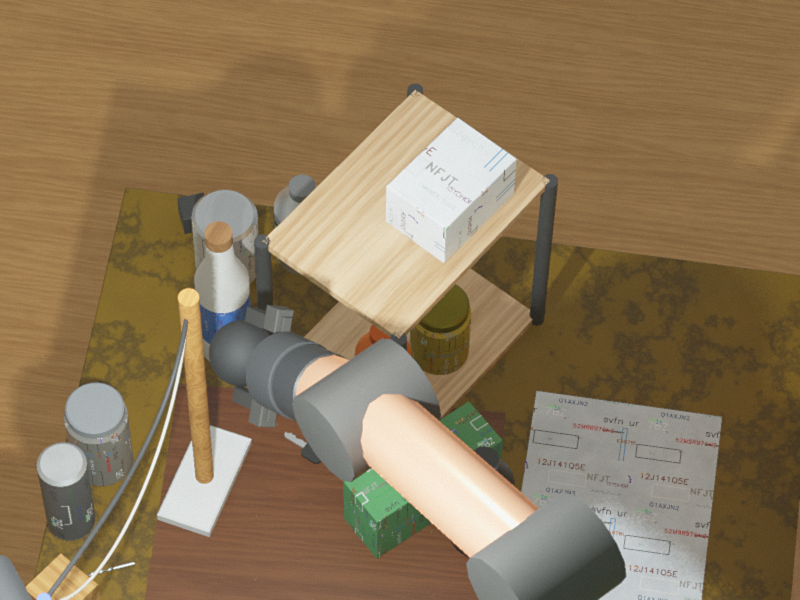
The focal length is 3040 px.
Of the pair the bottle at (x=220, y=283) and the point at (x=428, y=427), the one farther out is the bottle at (x=220, y=283).
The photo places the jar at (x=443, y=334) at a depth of 11.0 feet.
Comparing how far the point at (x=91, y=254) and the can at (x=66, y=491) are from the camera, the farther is the point at (x=91, y=254).
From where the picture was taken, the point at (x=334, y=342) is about 11.3 feet away.
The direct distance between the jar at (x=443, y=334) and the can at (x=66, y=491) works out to 1.5 feet.
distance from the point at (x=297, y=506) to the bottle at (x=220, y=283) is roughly 0.9 feet
